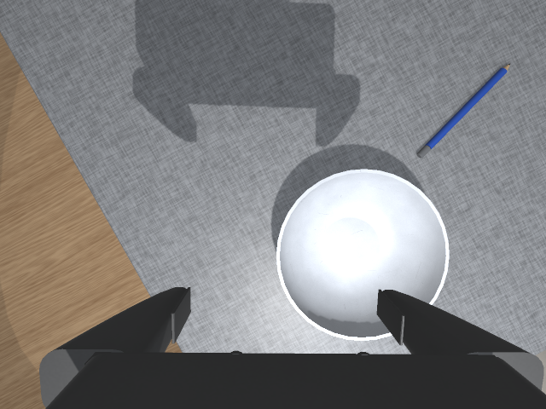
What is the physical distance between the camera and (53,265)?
1.167 m

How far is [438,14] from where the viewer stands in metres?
0.304

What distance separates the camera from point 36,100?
1142 millimetres

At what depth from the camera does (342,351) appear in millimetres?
317

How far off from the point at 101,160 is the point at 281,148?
0.612ft

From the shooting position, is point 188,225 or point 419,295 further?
point 188,225

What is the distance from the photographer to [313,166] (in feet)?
1.014

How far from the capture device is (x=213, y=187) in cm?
31.0

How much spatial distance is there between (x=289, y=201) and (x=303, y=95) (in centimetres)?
11.0

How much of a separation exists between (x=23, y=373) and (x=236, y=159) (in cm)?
148.6

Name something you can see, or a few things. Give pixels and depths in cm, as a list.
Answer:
- pen (462, 111): 30.0 cm
- bowl (360, 250): 30.9 cm

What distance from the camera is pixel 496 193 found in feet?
1.021

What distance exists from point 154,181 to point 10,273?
1286mm

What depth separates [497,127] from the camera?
0.308m

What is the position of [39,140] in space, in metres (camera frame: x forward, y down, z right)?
(1.148, -0.249, -0.903)

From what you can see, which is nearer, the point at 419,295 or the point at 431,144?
the point at 419,295

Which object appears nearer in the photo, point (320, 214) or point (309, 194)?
point (309, 194)

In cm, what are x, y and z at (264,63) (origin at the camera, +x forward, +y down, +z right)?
(30.5, -14.5, -0.8)
